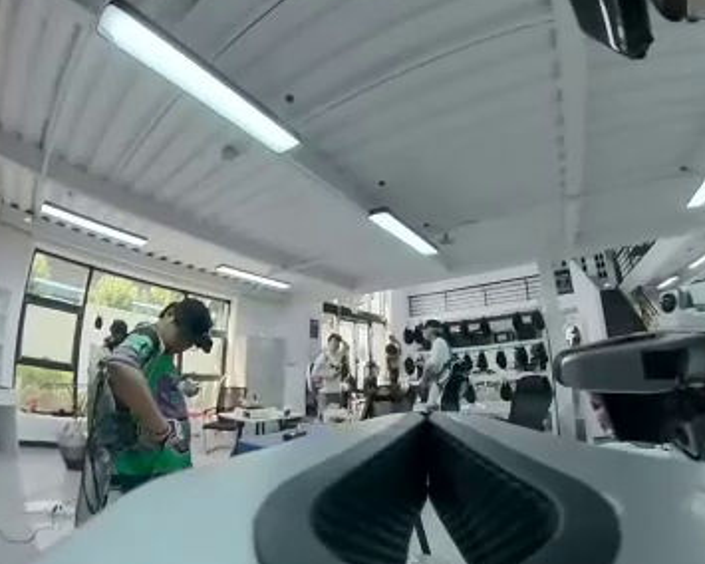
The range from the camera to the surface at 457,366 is 3.0 m.
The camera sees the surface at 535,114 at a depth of 1.7 m.
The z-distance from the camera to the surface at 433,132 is 2.0 m.
